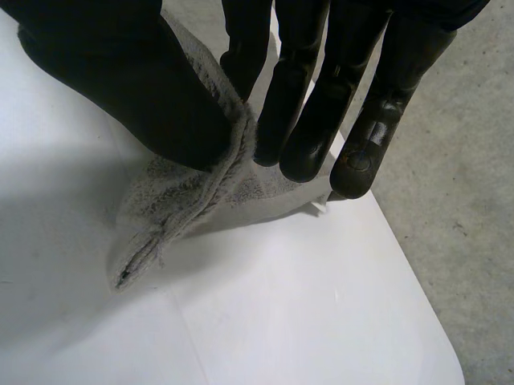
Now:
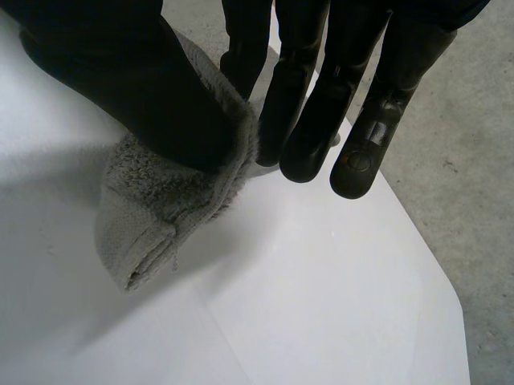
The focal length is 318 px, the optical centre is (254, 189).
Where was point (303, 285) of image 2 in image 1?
[301, 352]
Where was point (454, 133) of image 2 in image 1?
[465, 196]
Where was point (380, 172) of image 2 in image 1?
[388, 225]
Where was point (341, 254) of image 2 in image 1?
[343, 318]
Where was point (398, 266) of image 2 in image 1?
[400, 330]
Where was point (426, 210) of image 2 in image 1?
[432, 270]
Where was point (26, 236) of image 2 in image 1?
[44, 300]
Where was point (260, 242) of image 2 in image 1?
[264, 305]
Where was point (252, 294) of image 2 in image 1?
[250, 362]
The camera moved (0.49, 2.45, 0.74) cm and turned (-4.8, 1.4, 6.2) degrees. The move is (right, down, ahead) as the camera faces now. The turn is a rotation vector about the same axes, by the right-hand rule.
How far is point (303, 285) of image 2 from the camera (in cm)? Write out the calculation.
Match in image 1: (301, 352)
Lens distortion: small
Corrected for the turn = (301, 352) rotated by (4.8, -1.4, -6.2) degrees = (307, 314)
Parallax in y = 314 − 285 = 29 px
Pixels from centre = 314 − 189 = 125 px
Depth = (focal length × move down − pixels from centre × move ahead) / parallax = (318 × 2.45 − 125 × 0.74) / 29 = (779.1 − 92.5) / 29 = 686.6 / 29 = 23.7 cm
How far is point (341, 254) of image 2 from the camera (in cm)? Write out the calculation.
Match in image 1: (343, 318)
Lens distortion: small
Corrected for the turn = (343, 318) rotated by (4.8, -1.4, -6.2) degrees = (344, 278)
Parallax in y = 278 − 254 = 24 px
Pixels from centre = 278 − 189 = 89 px
Depth = (focal length × move down − pixels from centre × move ahead) / parallax = (318 × 2.45 − 89 × 0.74) / 24 = (779.1 − 65.86) / 24 = 713.24 / 24 = 29.7 cm
